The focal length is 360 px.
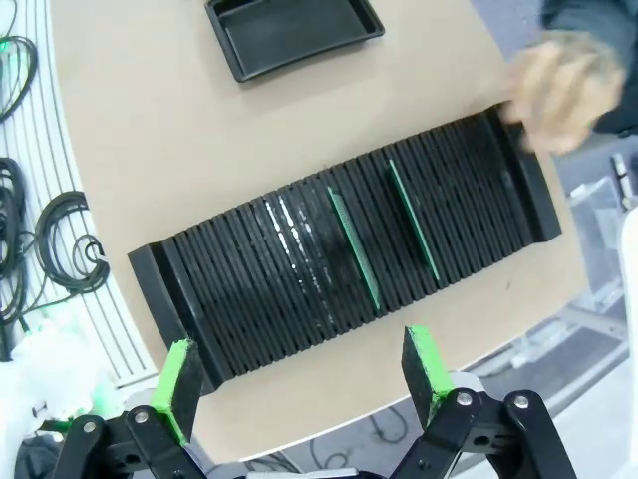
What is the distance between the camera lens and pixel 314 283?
393mm

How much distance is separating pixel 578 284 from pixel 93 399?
819mm

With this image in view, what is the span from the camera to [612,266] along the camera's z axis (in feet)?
4.46

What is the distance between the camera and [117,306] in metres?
0.55

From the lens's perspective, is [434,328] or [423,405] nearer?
[423,405]

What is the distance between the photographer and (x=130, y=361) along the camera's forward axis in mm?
549

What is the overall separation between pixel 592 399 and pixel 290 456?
4.761 feet

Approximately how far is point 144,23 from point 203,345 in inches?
17.04

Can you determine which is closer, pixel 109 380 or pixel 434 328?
pixel 434 328

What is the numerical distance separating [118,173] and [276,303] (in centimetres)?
25.6

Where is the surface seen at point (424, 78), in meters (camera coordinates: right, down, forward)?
(0.131, -0.213, 0.410)

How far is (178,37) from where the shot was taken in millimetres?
394

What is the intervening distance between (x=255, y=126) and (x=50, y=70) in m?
0.52

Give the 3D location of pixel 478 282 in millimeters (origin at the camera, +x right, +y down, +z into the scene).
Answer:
(198, 45, 424)

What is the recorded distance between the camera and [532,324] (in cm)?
43.2

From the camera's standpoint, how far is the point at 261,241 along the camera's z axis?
0.39m

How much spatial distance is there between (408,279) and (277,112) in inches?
9.66

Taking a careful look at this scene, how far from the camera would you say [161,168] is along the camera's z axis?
400 mm

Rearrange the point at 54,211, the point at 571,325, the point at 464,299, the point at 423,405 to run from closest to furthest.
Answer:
the point at 423,405 → the point at 464,299 → the point at 54,211 → the point at 571,325

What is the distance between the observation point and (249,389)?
414 millimetres

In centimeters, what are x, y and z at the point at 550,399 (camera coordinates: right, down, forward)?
(110.5, 73.0, 137.8)

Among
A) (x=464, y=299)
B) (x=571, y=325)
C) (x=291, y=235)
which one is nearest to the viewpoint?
(x=291, y=235)

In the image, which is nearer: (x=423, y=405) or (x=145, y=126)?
(x=423, y=405)
